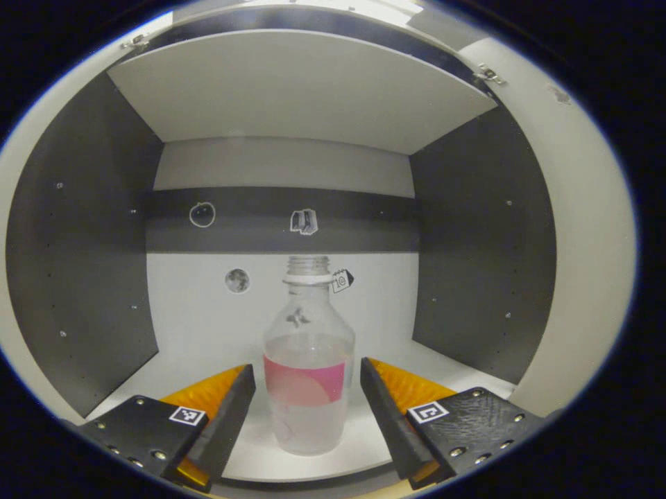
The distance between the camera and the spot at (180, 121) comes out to 9.3 inches.
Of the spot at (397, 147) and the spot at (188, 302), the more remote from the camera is the spot at (397, 147).
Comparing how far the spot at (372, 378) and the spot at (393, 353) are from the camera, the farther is the spot at (393, 353).
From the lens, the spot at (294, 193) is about 13.9 inches away.
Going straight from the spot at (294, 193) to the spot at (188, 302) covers 10.7 inches.
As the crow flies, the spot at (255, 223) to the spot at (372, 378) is 11.7 inches.
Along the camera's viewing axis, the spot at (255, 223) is 13.1 inches out.
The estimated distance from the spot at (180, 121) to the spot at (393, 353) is 24.0 inches.
